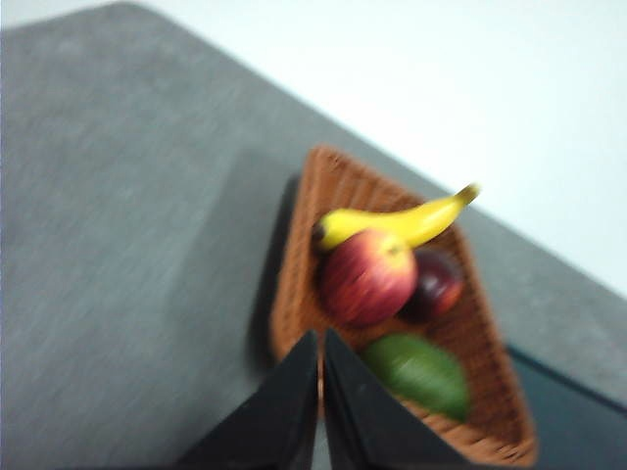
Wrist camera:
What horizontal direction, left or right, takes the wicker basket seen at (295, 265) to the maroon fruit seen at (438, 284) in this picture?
right
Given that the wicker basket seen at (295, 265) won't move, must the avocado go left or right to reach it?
left
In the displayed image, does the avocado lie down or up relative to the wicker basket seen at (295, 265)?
down
